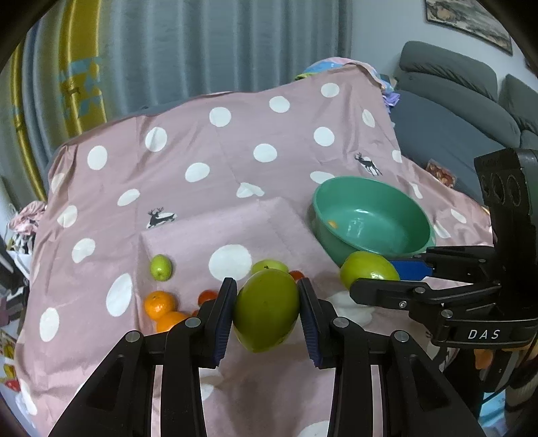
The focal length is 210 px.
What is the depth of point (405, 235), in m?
0.328
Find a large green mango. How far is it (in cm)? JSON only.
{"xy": [266, 311], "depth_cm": 9.1}
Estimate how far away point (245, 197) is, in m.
0.411
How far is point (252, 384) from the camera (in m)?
0.163
